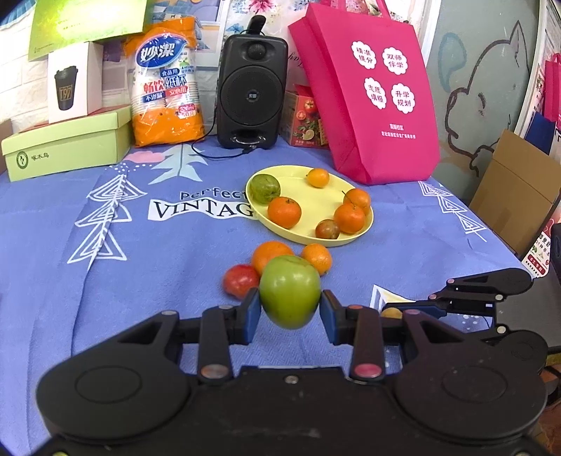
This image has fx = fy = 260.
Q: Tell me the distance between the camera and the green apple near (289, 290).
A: Approximately 135 mm.
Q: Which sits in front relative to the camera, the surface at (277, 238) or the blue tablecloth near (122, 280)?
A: The blue tablecloth near (122, 280).
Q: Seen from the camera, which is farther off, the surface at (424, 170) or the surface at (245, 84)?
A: The surface at (424, 170).
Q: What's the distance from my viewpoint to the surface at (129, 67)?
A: Approximately 365 mm.
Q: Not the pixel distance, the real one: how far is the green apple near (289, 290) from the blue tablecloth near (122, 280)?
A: Approximately 177 mm.
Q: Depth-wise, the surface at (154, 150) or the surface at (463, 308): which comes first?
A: The surface at (463, 308).
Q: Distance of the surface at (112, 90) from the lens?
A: Approximately 412 mm.
